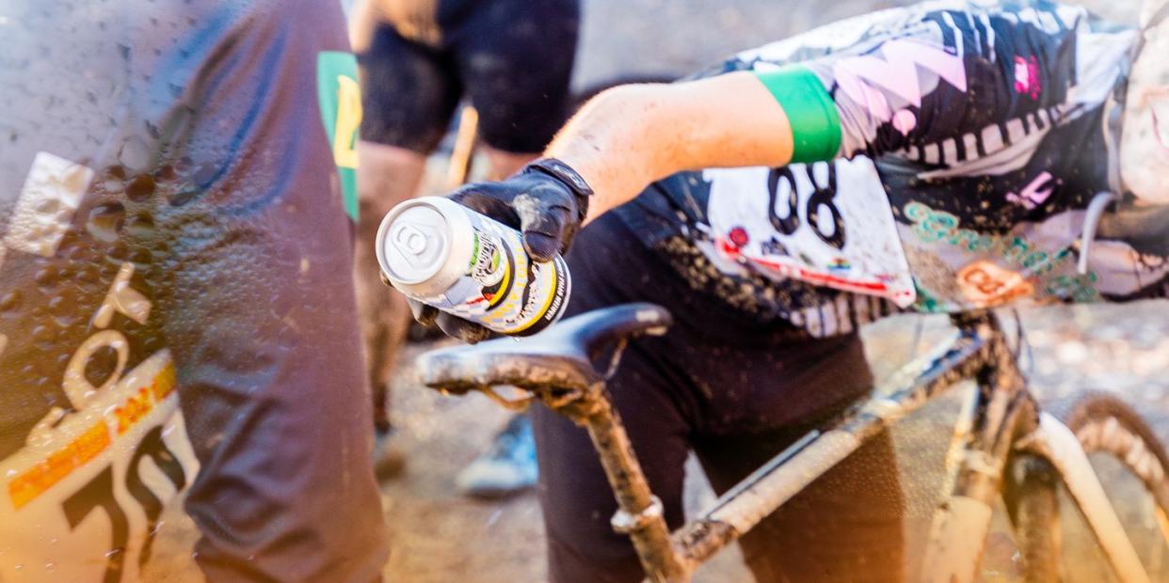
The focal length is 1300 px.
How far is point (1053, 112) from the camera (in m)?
1.097
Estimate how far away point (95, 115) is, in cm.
85.0
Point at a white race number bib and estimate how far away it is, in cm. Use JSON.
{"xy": [812, 227], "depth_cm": 118.5}
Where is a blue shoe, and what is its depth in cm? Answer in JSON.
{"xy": [503, 464], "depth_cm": 205.7}
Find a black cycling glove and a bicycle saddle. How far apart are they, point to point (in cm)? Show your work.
Black cycling glove: at (525, 212), depth ≈ 83.9 cm
Bicycle saddle: at (544, 353), depth ≈ 108.1 cm
Difference across the image ≈ 10.3 cm
Depth difference = 108.1 - 83.9 = 24.2 cm
Distance = √(difference across the image² + depth difference²) = √(10.3² + 24.2²) = 26.3 cm
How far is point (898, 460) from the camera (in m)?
1.320
